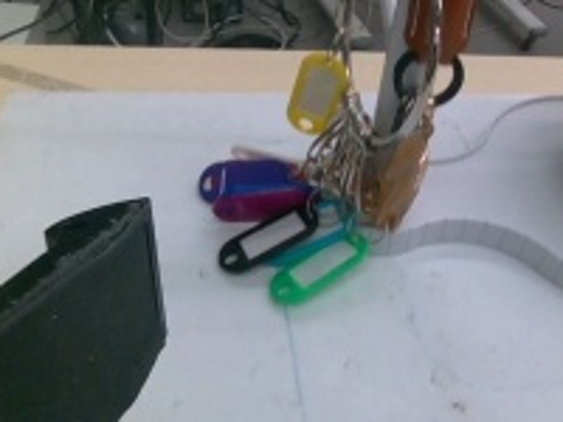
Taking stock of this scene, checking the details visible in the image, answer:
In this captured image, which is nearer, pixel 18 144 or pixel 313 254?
pixel 313 254

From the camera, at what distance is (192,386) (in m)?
0.238

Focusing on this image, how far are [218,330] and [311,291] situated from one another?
0.040 m

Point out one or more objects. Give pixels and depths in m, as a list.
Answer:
- yellow tag [316, 91]: 0.273 m
- orange tag [460, 4]: 0.201 m
- thin upright stand [389, 105]: 0.244 m

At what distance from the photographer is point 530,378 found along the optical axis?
243 mm

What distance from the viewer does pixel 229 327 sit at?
25.7 cm

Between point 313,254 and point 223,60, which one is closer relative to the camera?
point 313,254

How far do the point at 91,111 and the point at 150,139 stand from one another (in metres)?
0.039

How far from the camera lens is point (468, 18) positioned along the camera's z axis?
0.207 meters

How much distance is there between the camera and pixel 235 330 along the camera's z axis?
0.255 meters

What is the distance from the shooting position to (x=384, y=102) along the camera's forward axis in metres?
0.248

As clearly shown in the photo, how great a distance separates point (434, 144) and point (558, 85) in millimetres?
168

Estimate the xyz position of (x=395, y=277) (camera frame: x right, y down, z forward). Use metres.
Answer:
(0.053, 0.030, 0.277)

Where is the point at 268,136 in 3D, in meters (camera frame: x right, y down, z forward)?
(-0.006, -0.041, 0.343)

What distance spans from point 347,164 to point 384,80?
0.040 metres

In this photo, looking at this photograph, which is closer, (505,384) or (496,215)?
(505,384)

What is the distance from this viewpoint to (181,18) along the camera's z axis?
5.453 feet

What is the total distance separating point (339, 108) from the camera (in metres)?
0.270
